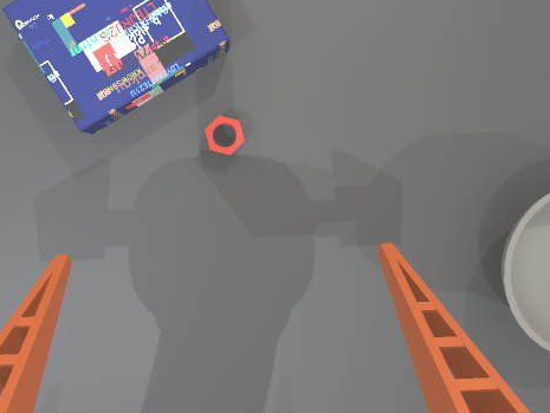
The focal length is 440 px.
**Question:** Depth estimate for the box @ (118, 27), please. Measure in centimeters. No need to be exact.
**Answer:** 17 cm

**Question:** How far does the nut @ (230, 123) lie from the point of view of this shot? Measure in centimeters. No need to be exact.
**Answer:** 20 cm

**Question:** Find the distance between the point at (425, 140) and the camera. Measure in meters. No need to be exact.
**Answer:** 0.22 m

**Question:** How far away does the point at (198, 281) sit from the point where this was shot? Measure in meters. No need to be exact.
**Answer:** 0.21 m

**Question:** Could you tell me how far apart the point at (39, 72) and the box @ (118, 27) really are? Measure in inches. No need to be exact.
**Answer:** 2 in

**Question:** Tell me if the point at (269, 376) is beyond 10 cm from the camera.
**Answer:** yep

